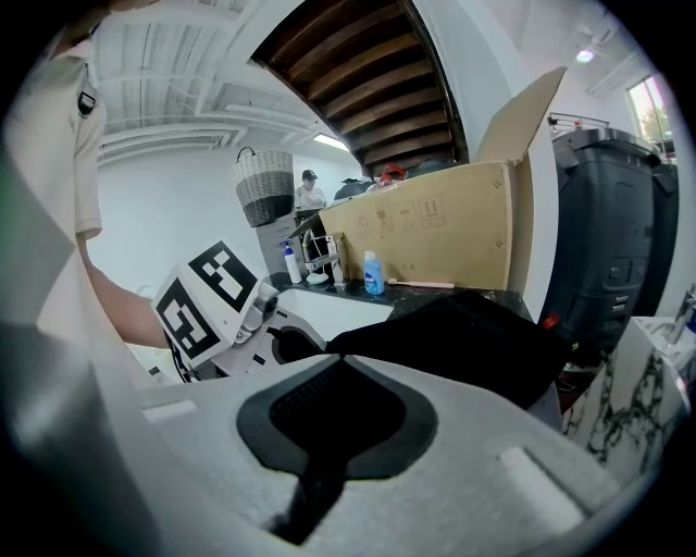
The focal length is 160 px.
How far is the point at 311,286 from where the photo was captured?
0.590 m

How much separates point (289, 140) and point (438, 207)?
315.5cm

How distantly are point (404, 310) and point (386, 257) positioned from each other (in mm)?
169

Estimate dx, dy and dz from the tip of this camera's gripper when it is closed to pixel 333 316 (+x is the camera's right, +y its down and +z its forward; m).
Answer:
(-0.023, 0.052, 0.305)

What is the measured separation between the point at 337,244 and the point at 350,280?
138mm

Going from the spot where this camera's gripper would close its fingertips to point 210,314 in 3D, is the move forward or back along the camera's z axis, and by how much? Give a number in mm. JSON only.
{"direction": "back", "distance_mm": 21}

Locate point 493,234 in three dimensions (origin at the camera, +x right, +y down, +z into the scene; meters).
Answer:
(0.312, -0.086, 0.271)

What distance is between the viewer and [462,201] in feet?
0.904

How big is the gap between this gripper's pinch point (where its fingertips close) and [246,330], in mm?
78

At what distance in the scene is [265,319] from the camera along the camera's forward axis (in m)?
0.154

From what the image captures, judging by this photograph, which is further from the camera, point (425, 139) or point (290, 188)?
point (425, 139)

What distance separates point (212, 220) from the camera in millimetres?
1733

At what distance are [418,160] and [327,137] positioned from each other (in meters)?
1.629

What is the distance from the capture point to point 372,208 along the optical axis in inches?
15.86

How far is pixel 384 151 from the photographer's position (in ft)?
5.835

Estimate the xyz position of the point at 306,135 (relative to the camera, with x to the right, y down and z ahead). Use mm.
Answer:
(-647, -2339, 2222)

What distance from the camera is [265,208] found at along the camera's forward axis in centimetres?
88.8

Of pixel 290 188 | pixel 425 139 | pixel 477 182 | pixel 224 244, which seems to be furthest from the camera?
pixel 425 139

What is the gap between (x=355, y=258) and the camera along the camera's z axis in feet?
1.733

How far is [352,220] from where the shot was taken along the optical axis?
18.14 inches

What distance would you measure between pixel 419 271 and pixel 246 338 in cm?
41.6

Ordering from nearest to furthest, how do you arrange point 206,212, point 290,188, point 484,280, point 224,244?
1. point 224,244
2. point 484,280
3. point 290,188
4. point 206,212

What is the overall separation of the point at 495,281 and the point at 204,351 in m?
0.513

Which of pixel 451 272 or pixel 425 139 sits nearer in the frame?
pixel 451 272

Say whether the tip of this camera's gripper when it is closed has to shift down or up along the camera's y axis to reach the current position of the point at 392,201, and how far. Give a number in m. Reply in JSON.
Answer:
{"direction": "up", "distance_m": 0.228}

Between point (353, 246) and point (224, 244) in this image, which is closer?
point (224, 244)

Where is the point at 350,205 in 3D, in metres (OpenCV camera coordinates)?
(0.016, -0.196, 0.438)
